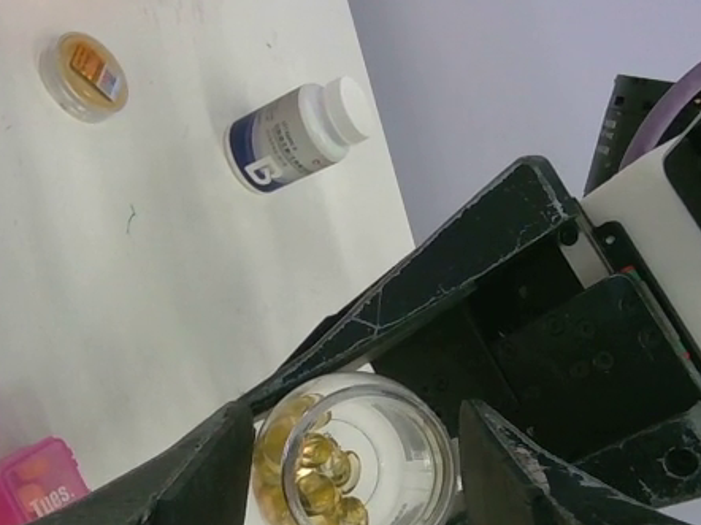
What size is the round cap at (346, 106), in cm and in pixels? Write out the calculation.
Physical size ≈ 3.8 cm
Edges: (333, 80), (363, 139)
Size in the image = √((363 − 333)² + (139 − 80)²) = 66 px
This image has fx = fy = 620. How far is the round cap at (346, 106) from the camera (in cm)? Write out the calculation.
Distance from the camera = focal length × physical size / size in the image = 620 × 3.8 / 66 = 35.7 cm
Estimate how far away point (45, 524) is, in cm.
8.0
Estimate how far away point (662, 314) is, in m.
0.17
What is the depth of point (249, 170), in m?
0.39
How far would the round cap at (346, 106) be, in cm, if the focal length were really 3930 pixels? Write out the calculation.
Distance from the camera = focal length × physical size / size in the image = 3930 × 3.8 / 66 = 226.3 cm
